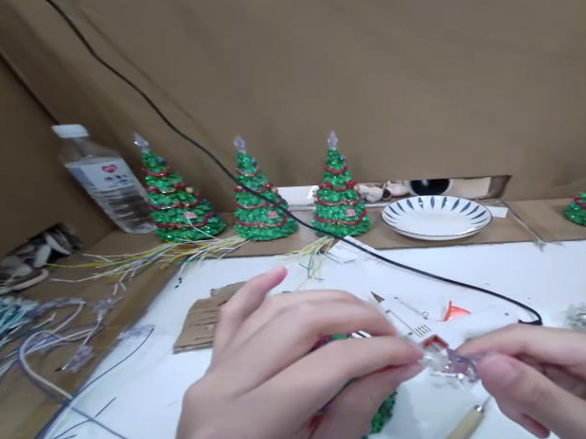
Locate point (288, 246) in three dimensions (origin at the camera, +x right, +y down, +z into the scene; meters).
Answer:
(-0.006, 0.057, 0.497)

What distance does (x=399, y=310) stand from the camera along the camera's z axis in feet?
0.919

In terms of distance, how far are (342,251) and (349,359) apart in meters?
0.355

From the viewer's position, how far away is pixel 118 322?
0.384 meters

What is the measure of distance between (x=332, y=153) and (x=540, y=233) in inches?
14.30

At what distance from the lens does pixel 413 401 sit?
20.3cm

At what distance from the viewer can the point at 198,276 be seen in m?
0.455

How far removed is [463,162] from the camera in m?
0.495

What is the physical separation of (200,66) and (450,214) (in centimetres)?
45.0

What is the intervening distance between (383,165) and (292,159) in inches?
6.20

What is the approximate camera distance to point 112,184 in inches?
22.50

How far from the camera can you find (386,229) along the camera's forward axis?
48.6 cm

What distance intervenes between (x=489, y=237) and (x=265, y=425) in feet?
1.472

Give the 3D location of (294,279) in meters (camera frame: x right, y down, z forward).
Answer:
(0.002, 0.105, 0.399)

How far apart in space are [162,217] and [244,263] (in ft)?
0.537

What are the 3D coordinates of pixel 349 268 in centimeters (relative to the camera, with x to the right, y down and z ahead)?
(7.6, 8.8, 40.2)

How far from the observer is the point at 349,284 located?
1.200 feet

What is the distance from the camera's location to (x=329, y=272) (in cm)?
40.1
